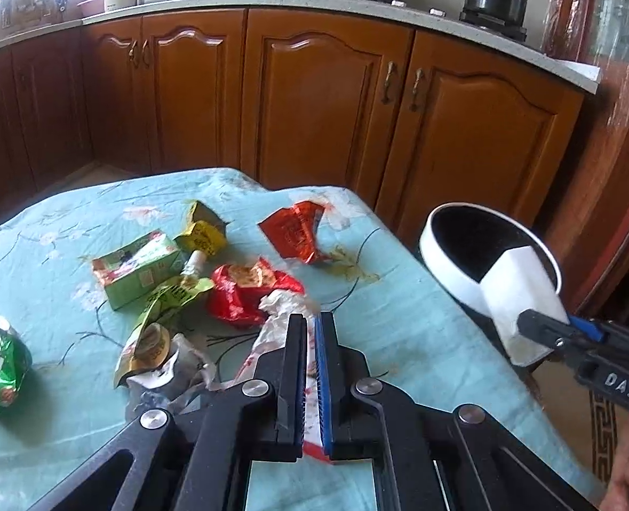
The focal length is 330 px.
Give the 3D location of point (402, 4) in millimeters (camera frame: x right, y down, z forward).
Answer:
(237, -653, 668)

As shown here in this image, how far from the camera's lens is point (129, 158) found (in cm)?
121.1

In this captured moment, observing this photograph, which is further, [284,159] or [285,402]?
[284,159]

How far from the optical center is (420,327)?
11.78 inches

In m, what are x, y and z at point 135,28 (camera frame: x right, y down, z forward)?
(-0.629, -0.793, 0.839)

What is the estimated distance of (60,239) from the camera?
1.068 ft

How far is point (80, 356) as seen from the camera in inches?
8.87

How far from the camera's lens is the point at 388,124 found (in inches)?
30.65

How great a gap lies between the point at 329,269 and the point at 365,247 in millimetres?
59

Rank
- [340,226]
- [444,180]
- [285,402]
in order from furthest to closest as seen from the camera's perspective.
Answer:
[444,180], [340,226], [285,402]

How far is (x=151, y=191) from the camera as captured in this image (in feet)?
1.677

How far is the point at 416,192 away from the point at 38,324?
0.872 m

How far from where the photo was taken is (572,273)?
689mm

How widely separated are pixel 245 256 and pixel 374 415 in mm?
293

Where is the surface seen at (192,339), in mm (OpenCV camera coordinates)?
(-103, 72, 263)

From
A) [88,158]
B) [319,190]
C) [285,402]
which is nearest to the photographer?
[285,402]

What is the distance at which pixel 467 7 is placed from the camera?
2.273 feet

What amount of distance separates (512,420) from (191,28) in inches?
44.92

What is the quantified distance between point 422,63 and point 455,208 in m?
0.437

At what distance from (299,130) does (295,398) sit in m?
0.891

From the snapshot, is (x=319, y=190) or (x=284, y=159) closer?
(x=319, y=190)

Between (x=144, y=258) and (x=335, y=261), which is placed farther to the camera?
(x=335, y=261)

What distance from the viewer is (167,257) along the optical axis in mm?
295
